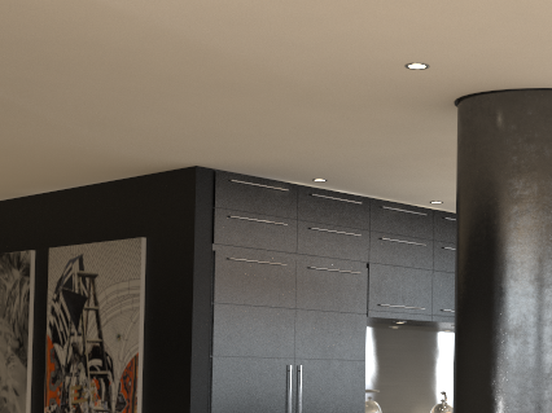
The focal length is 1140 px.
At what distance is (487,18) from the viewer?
4.23 m

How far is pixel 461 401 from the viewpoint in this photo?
16.9 ft

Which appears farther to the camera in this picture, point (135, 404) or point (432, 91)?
point (135, 404)

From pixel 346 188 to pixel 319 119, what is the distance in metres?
2.16

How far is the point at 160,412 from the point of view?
7438mm

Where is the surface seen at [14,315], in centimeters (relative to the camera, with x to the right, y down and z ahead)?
(-196, 83, 886)

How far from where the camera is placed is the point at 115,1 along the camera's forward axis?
168 inches

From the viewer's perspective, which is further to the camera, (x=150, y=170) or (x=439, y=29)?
(x=150, y=170)

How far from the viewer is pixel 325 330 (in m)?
8.02

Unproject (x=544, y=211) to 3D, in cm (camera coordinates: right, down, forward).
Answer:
(121, 2, 509)

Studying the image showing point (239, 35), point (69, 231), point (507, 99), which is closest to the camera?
point (239, 35)

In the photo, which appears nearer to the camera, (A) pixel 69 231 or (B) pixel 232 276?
(B) pixel 232 276

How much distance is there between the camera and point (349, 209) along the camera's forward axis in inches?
326

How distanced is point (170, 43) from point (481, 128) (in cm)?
149

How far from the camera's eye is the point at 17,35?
474cm

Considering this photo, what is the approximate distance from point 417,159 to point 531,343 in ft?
7.12

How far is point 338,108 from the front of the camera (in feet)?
18.8

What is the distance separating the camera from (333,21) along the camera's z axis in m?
4.36

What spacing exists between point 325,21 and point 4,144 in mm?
3187

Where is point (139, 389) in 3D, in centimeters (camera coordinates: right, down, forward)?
(-90, 121, 759)

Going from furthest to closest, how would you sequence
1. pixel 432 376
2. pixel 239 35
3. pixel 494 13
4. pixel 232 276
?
pixel 432 376 > pixel 232 276 > pixel 239 35 > pixel 494 13

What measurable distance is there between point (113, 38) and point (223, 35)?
45cm

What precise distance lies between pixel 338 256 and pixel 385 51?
3.60 metres
